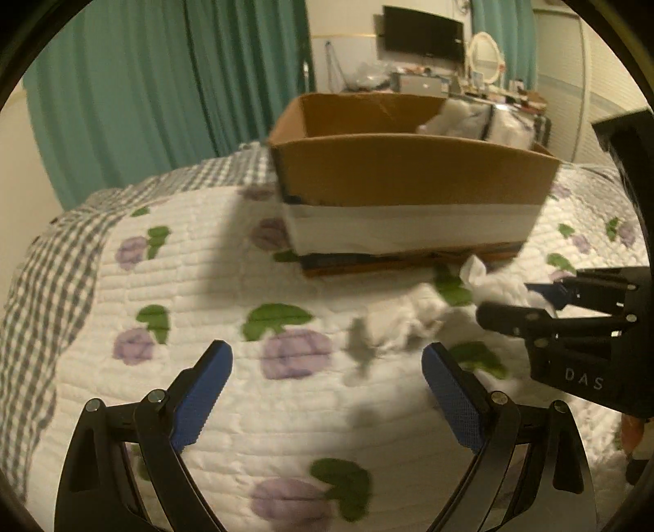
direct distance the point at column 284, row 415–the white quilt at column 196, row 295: 4.8 inches
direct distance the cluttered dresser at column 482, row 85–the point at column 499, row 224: 90.2 inches
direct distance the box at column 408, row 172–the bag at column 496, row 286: 3.7 inches
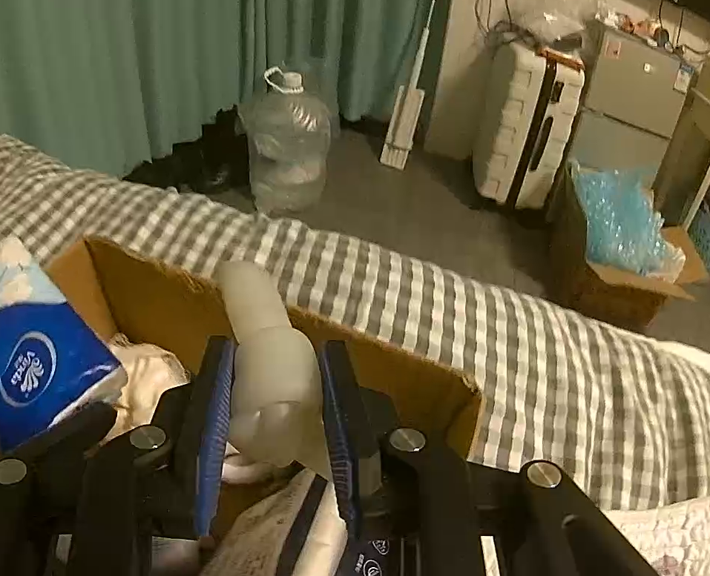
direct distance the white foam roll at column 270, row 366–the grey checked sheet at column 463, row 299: 10.5 inches
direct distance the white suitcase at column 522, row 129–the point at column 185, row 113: 49.6 inches
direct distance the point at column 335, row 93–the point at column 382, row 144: 12.5 inches
